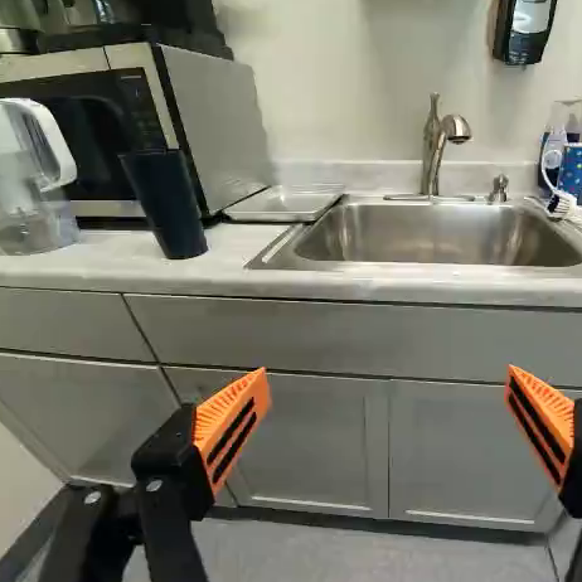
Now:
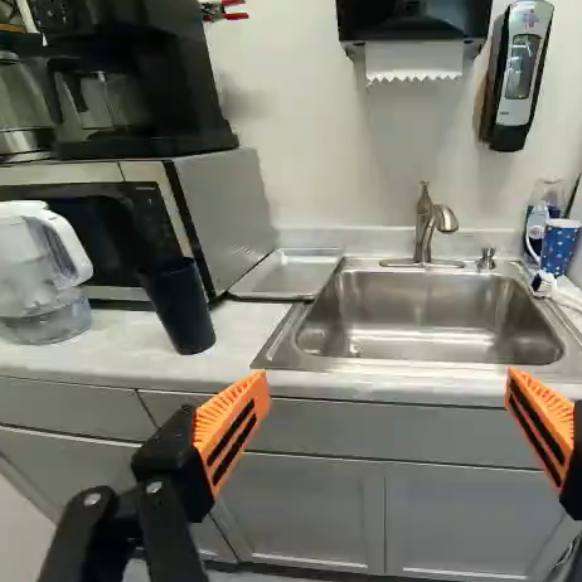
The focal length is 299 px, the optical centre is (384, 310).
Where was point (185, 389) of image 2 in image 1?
[176, 292]
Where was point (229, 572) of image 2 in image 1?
[228, 519]
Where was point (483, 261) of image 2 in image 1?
[494, 194]
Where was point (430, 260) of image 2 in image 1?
[437, 193]
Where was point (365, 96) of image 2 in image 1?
[369, 8]
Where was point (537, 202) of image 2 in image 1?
[554, 126]
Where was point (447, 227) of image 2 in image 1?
[459, 133]
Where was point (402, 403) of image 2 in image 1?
[410, 304]
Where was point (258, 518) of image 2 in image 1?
[257, 448]
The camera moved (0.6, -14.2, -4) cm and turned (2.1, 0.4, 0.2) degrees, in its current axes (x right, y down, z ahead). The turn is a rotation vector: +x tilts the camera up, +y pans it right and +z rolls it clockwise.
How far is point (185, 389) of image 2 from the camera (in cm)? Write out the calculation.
Same point in image 1: (176, 292)
Lens distortion: small
Without the rotation = (176, 292) rotated by (-2.1, -0.4, -0.2) degrees = (173, 304)
Parallax in y = 304 - 389 = -85 px
Pixels from centre = 304 - 310 = -6 px
Depth = (focal length · move down - pixels from centre · move ahead) / parallax = (299 · (-14.2) - (-6) · (-4)) / (-85) = (-4245.8 - 24) / (-85) = -4269.8 / (-85) = 50.2 cm
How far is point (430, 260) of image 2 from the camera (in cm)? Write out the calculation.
Same point in image 1: (437, 193)
Lens distortion: small
Without the rotation = (437, 193) rotated by (-2.1, -0.4, -0.2) degrees = (434, 205)
Parallax in y = 205 - 260 = -55 px
Pixels from centre = 205 - 310 = -105 px
Depth = (focal length · move down - pixels from centre · move ahead) / parallax = (299 · (-14.2) - (-105) · (-4)) / (-55) = (-4245.8 - 420) / (-55) = -4665.8 / (-55) = 84.8 cm
